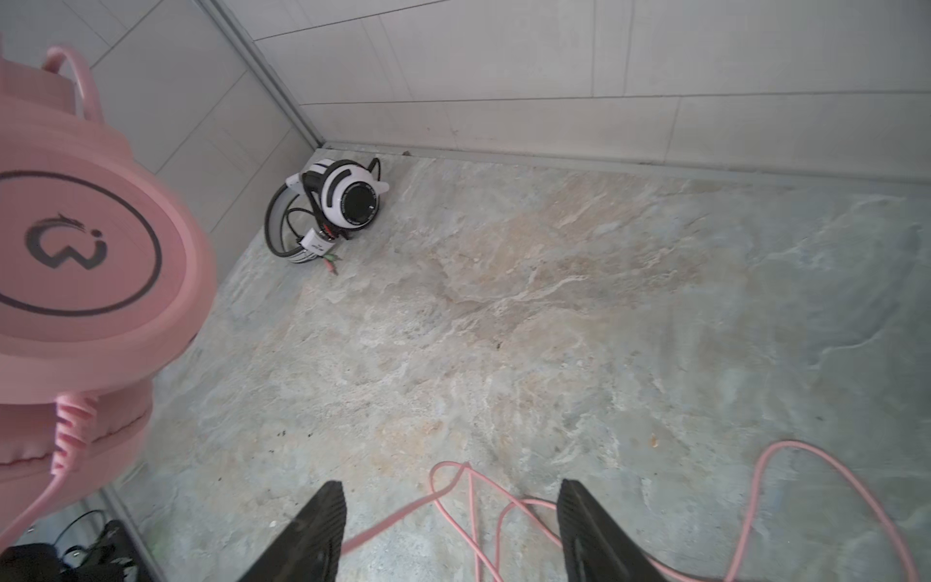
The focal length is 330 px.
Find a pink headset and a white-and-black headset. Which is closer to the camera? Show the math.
Pink headset: pixel (108, 271), depth ≈ 12.6 cm
White-and-black headset: pixel (341, 188), depth ≈ 50.4 cm
Comparison: 12.6 < 50.4
Closer: pink headset
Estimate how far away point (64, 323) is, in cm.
11.5
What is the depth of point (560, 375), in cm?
36.0
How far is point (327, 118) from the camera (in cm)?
72.1
